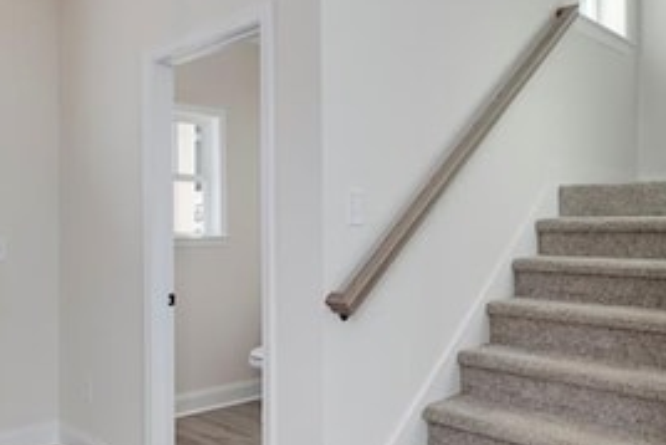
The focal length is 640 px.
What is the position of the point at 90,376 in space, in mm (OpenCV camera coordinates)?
(-1316, 834, 3235)

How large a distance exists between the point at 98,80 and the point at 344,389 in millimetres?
2088

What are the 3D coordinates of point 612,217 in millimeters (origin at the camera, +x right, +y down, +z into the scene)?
(1257, -18, 3415)

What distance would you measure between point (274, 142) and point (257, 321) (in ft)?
8.77

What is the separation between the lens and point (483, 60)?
2979mm

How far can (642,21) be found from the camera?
4.63 metres

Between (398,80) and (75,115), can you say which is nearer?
(398,80)

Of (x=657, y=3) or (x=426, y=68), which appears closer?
(x=426, y=68)

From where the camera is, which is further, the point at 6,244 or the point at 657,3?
the point at 657,3

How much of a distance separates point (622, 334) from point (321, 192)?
1220mm

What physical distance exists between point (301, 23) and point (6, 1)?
205cm

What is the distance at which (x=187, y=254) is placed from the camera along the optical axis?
434cm

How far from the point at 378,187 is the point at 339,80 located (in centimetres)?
42

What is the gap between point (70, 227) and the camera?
3.40m

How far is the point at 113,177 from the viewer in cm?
314

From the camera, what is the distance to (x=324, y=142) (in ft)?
7.23

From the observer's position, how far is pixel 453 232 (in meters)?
2.77

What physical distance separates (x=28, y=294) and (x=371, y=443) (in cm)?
212

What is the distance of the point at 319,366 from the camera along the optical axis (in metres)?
2.20

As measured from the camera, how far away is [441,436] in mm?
2550

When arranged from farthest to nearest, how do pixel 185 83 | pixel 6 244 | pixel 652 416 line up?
pixel 185 83
pixel 6 244
pixel 652 416

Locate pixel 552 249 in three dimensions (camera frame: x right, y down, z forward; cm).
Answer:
(97, 13, 332)

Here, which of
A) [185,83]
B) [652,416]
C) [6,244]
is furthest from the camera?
[185,83]
